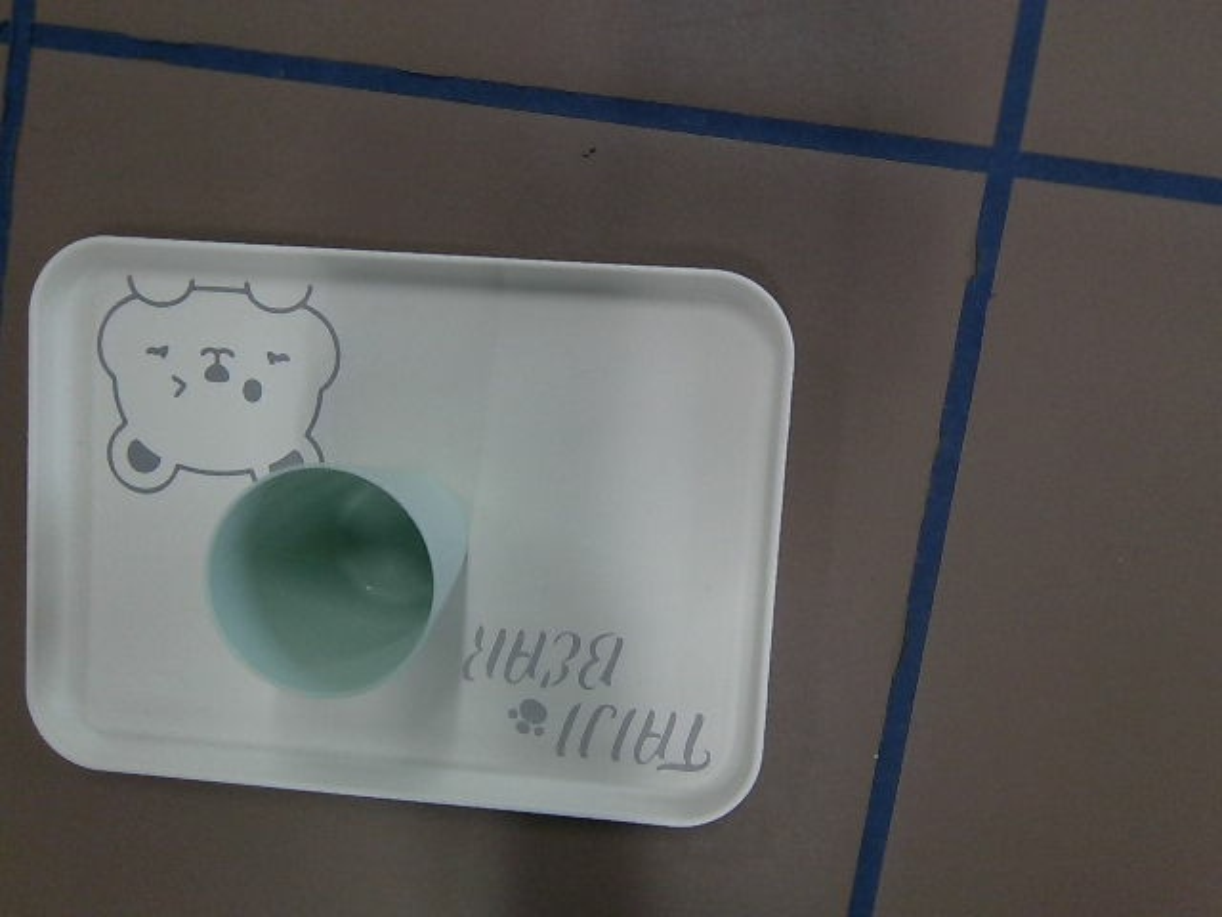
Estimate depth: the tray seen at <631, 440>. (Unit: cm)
That's 35.5 centimeters.
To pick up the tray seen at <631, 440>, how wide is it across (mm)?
Around 310 millimeters across.
